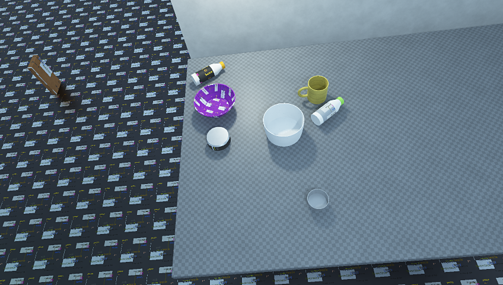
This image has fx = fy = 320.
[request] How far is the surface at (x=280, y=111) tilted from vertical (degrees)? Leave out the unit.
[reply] 6
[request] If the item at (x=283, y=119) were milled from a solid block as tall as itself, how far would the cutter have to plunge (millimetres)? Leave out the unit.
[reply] 71
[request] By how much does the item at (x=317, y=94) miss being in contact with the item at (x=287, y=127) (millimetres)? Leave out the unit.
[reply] 78
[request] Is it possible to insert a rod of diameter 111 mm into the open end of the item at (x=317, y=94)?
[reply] no
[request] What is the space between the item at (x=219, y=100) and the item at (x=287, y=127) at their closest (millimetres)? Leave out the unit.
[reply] 131
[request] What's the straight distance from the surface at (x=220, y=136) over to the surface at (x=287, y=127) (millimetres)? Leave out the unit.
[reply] 244
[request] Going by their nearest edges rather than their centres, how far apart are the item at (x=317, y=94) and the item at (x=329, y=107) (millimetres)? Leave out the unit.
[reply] 25
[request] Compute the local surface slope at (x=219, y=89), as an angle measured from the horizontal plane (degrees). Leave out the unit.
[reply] 59
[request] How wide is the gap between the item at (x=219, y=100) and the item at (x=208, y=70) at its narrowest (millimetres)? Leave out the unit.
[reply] 65
